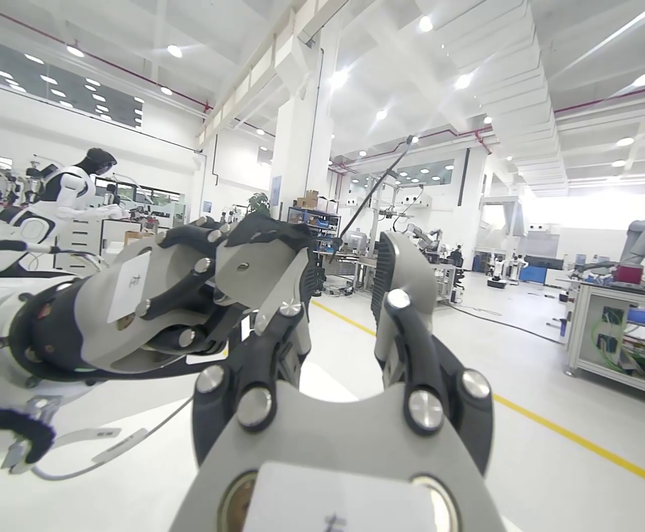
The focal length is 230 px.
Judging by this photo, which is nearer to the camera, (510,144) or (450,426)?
(450,426)

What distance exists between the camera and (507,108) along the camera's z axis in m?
4.971

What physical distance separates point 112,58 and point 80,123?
1.686 metres

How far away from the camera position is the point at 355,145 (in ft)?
22.662

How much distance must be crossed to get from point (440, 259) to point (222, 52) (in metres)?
6.497

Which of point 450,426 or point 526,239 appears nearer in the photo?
point 450,426

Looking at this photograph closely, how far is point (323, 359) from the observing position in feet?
6.316

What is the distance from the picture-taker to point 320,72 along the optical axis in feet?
15.656

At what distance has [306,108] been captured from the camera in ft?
16.056

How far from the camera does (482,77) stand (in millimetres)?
4529

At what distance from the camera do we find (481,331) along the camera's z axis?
3.146m

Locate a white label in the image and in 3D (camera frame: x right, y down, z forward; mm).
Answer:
[332,504], at (-2, 48, 43)

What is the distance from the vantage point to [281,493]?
4.3cm

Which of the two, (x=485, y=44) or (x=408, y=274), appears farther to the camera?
(x=485, y=44)

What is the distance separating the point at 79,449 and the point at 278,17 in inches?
247.25

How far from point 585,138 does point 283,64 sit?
7034mm

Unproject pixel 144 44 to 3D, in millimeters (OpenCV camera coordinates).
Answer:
(-4240, -4404, 4817)

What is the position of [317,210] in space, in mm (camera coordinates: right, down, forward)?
(-543, -855, 4983)
